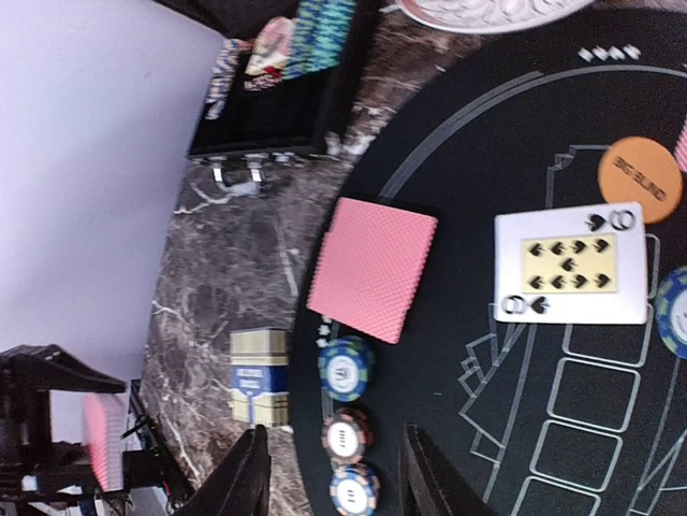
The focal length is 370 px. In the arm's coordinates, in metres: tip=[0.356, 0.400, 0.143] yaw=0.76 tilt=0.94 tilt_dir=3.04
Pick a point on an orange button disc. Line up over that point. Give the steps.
Orange button disc: pixel (640, 180)
Going straight down, the gripper lands at: (492, 384)
Offset right in the image ≈ 0.101 m
Offset up in the image ≈ 0.102 m
Image right, in the arm's axes = (cos(yaw), sin(yaw)) = (cos(0.76), sin(0.76)) = (0.725, 0.689)
Image up, in the arm's axes = (-sin(yaw), cos(yaw)) = (-0.689, 0.725)
Move = offset right × image right + offset up × image up = 0.101 × (0.725, 0.689) + 0.102 × (-0.689, 0.725) = (0.003, 0.144) m
Goal = tip + move = (0.356, 0.400) + (0.003, 0.144) = (0.359, 0.544) m
Length of the move = √(0.003² + 0.144²) = 0.144 m
Lined up before the move (within 0.02 m)? 0.144 ≥ 0.02, so no
